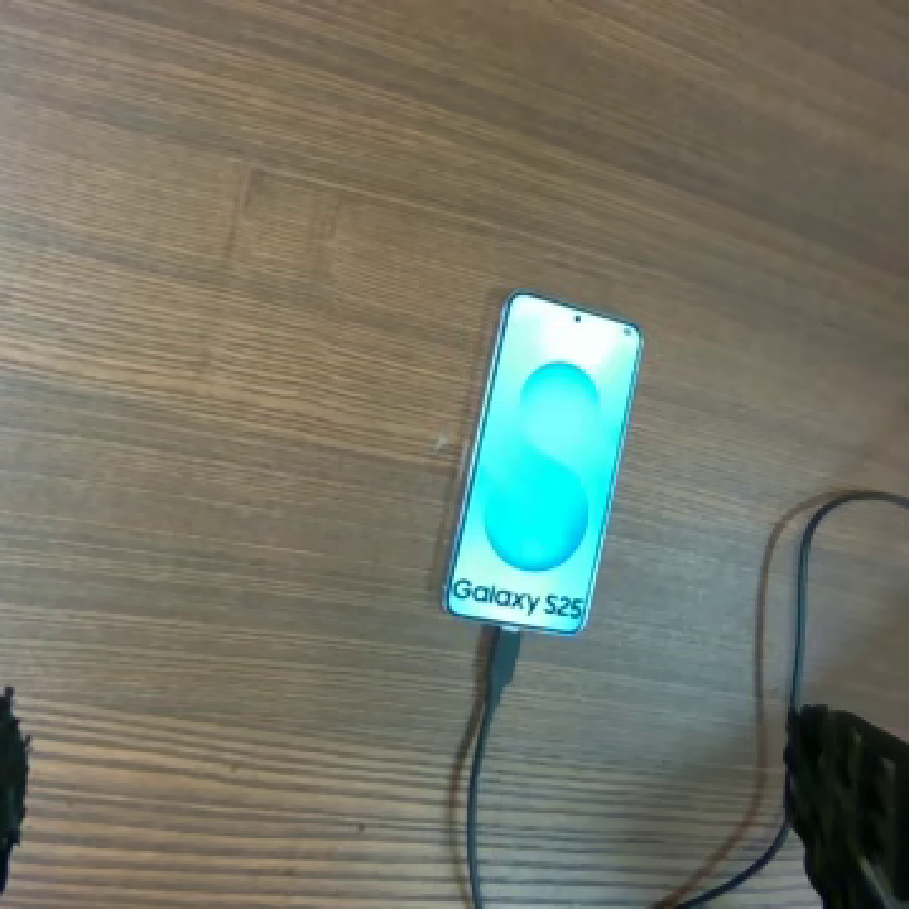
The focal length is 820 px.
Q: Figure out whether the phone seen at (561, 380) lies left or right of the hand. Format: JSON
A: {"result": "right"}
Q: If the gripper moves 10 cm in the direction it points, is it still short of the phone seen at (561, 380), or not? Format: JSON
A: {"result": true}
